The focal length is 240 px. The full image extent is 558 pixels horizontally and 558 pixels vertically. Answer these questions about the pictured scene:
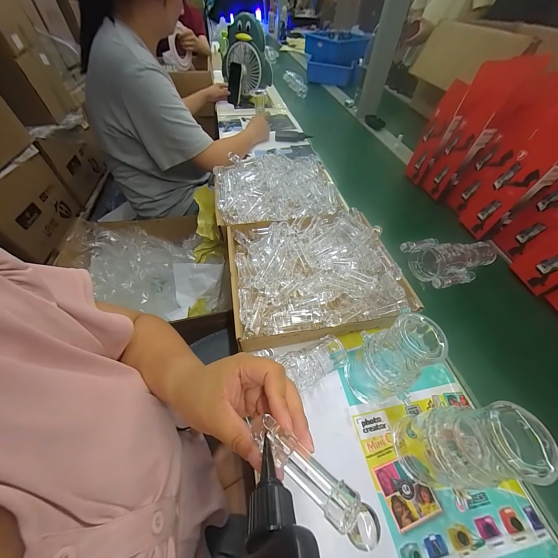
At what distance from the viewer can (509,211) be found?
1.776 ft

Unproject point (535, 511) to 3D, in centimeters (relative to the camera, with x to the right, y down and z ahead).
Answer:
(31.4, 28.5, 28.9)

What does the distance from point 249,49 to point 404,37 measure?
4.314ft

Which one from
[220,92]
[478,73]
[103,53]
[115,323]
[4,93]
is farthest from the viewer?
[4,93]

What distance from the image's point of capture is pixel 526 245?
1.715 feet

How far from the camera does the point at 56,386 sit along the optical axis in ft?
0.62

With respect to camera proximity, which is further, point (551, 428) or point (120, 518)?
point (551, 428)

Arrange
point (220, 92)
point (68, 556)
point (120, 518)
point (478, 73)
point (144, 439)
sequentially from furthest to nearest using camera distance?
point (220, 92) > point (478, 73) > point (144, 439) > point (120, 518) > point (68, 556)

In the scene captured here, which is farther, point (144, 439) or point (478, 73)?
point (478, 73)

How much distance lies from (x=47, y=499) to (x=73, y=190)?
2016 millimetres

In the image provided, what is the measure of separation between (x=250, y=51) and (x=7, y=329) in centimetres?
135.8

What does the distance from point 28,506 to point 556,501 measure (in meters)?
0.75

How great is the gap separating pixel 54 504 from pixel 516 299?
0.78 m

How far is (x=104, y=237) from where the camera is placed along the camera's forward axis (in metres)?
0.68

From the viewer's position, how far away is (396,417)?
345 millimetres

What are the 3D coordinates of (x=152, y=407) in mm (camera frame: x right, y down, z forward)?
(-142, 145, 265)

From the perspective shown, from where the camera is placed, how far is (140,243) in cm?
72.8

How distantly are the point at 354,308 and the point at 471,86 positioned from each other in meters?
0.60

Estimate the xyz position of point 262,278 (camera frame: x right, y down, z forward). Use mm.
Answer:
(-30, -2, 429)

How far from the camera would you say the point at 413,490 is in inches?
11.76

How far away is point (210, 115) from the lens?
1358 millimetres

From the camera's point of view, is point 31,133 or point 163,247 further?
point 31,133

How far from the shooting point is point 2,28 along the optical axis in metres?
1.16
